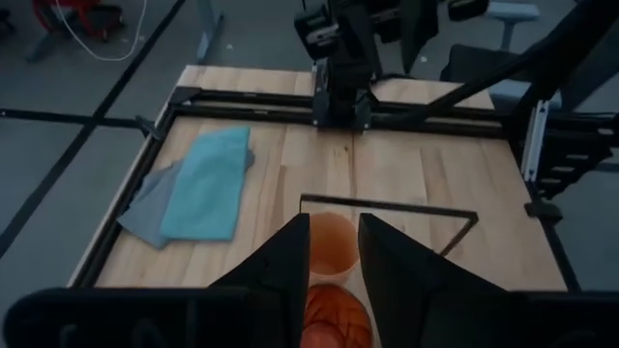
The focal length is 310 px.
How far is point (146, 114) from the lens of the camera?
1.958m

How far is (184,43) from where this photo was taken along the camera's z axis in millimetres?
2447

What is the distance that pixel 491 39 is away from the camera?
2.525 meters

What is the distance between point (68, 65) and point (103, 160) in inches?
42.77

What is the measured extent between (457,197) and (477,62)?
3.842ft

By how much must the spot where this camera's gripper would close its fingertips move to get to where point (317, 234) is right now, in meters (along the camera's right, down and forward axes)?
(-0.003, 0.049, 0.261)

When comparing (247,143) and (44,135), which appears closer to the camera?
(247,143)

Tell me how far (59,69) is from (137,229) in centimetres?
245.5

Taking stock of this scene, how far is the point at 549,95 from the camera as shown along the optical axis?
57.5cm

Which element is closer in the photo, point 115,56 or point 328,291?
point 328,291

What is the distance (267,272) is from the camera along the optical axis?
0.065 metres

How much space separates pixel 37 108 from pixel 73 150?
0.522 meters

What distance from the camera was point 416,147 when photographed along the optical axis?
65.5cm

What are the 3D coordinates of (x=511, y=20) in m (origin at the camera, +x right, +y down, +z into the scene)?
(0.926, -0.725, 1.435)

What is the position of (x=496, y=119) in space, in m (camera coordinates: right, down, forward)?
(0.411, -0.128, 0.689)

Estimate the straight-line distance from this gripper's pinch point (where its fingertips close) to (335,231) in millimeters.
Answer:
261

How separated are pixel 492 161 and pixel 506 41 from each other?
1225 millimetres

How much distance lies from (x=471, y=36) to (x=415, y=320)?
3.030m

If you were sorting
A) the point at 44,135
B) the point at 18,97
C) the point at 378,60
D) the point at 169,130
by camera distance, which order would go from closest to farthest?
1. the point at 378,60
2. the point at 169,130
3. the point at 44,135
4. the point at 18,97

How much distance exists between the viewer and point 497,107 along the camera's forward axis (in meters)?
0.710

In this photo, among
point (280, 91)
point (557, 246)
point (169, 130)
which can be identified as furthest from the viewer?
point (280, 91)

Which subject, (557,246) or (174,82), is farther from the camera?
(174,82)

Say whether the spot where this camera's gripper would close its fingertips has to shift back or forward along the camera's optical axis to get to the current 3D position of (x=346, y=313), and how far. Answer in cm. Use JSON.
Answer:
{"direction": "forward", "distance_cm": 23.0}

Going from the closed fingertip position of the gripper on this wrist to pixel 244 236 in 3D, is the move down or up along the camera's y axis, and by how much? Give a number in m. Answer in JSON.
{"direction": "down", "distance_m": 0.080}

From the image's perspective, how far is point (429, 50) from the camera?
7.836ft

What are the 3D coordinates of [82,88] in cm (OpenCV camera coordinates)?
(-155.4, -60.2, 210.3)

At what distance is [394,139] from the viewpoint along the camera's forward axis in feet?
2.188
